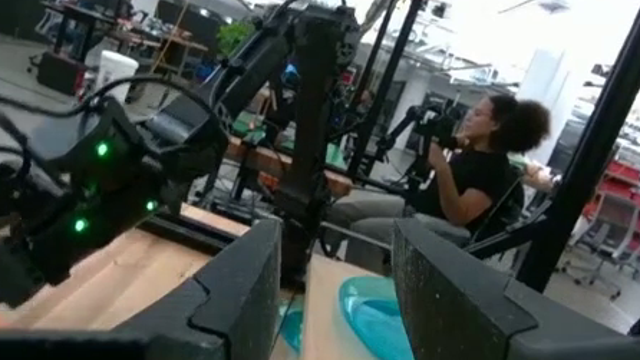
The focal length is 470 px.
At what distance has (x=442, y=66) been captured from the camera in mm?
4975

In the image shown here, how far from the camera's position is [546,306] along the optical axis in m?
0.068

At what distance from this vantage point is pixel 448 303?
0.077m

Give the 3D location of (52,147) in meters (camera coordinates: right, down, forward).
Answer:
(-0.215, -0.026, 0.362)

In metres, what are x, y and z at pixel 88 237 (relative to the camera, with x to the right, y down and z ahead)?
(-0.209, 0.052, 0.410)

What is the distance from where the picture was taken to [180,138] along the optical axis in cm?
44.6

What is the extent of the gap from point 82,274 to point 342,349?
1.245ft

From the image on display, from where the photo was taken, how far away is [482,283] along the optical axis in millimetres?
75

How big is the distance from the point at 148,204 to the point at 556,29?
16.616ft

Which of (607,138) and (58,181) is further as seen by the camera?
(607,138)

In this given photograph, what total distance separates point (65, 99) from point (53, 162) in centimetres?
520.3

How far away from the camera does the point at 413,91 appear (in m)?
5.048

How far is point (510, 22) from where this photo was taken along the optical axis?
4727mm

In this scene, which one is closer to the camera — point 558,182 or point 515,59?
point 558,182

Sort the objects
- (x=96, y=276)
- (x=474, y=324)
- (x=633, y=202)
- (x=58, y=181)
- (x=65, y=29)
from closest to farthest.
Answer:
(x=474, y=324) < (x=58, y=181) < (x=96, y=276) < (x=633, y=202) < (x=65, y=29)

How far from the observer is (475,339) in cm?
6.9

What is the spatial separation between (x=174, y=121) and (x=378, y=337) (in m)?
0.285

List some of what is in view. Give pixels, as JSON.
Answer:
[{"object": "person", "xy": [469, 164]}]
